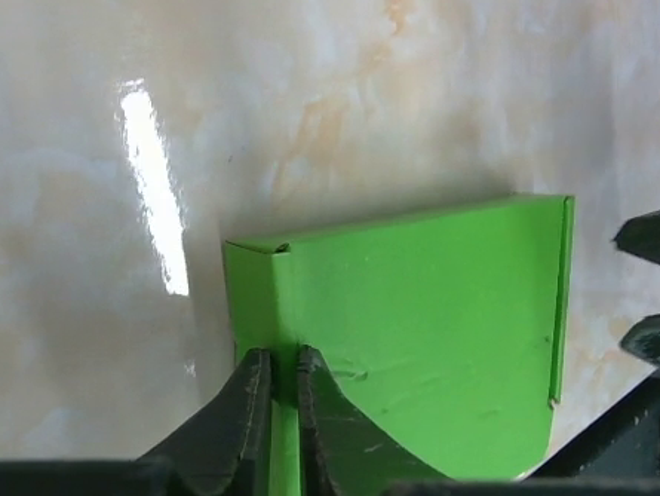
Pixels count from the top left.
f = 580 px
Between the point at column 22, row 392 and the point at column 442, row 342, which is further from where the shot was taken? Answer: The point at column 442, row 342
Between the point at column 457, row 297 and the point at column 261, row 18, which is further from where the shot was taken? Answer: The point at column 457, row 297
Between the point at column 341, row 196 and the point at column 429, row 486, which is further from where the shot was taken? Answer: The point at column 341, row 196
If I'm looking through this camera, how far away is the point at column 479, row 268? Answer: 7.3 inches
